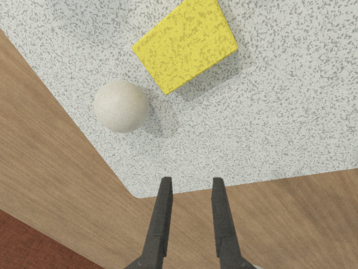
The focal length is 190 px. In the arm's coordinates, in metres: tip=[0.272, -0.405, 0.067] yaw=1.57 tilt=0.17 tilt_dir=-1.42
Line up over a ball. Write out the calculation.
Ball: at (121, 106)
Going straight down, the gripper lands at: (211, 104)
Gap right in the image ≈ -0.097 m
Gap up in the image ≈ 0.015 m
Image right, in the arm's axes = (cos(yaw), sin(yaw)) = (cos(1.57), sin(1.57)) = (0.001, 1.000)
Image up, in the arm's axes = (-sin(yaw), cos(yaw)) = (-1.000, 0.001)
Move = gap right × image right + gap up × image up = -0.097 × (0.001, 1.000) + 0.015 × (-1.000, 0.001) = (-0.015, -0.097) m
Goal = tip + move = (0.272, -0.405) + (-0.015, -0.097) = (0.257, -0.502) m
Distance to move = √((-0.015)² + (-0.097)²) = 0.098 m
Already lined up (within 0.02 m)? 0.098 ≥ 0.02, so no
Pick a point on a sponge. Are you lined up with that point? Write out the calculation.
Sponge: at (186, 43)
Going straight down, the gripper lands at: (211, 104)
Gap right in the image ≈ -0.027 m
Gap up in the image ≈ 0.077 m
Image right, in the arm's axes = (cos(yaw), sin(yaw)) = (cos(1.57), sin(1.57)) = (0.001, 1.000)
Image up, in the arm's axes = (-sin(yaw), cos(yaw)) = (-1.000, 0.001)
Move = gap right × image right + gap up × image up = -0.027 × (0.001, 1.000) + 0.077 × (-1.000, 0.001) = (-0.077, -0.027) m
Goal = tip + move = (0.272, -0.405) + (-0.077, -0.027) = (0.195, -0.432) m
Distance to move = √((-0.077)² + (-0.027)²) = 0.082 m
Lined up (within 0.02 m)? 0.082 ≥ 0.02, so no
